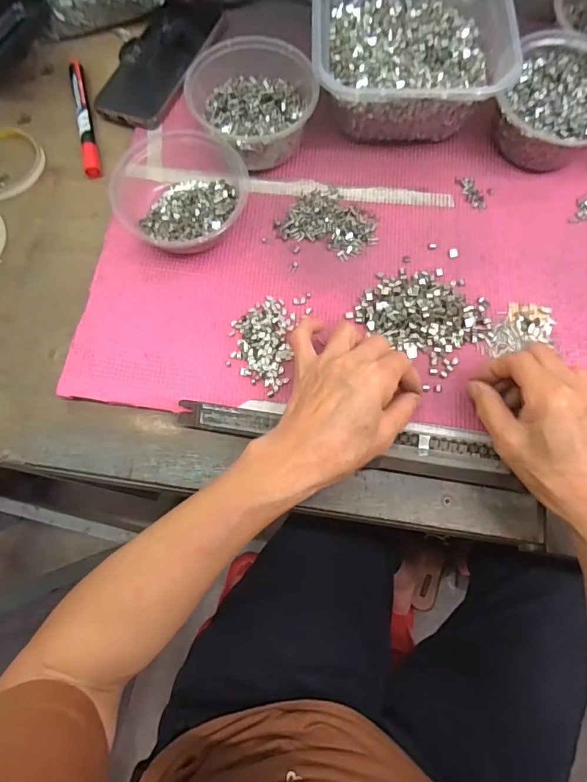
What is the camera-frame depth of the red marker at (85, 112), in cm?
47.7
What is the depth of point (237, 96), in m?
0.408
